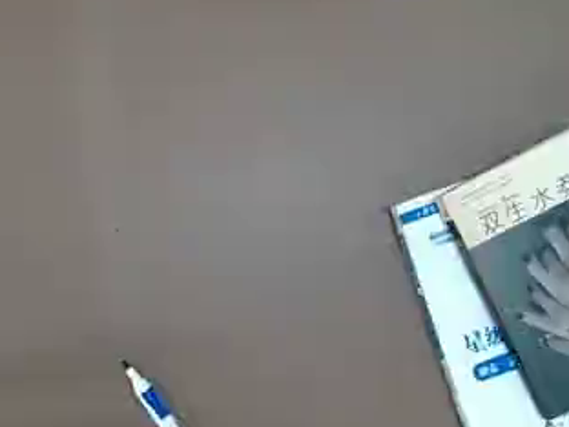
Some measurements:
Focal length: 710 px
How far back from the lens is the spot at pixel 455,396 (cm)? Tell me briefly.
The spot at pixel 455,396 lies at roughly 61.6 cm from the camera.
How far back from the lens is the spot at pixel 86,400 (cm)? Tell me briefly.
The spot at pixel 86,400 lies at roughly 57.2 cm from the camera.
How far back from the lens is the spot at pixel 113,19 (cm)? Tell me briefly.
The spot at pixel 113,19 lies at roughly 60.2 cm from the camera.
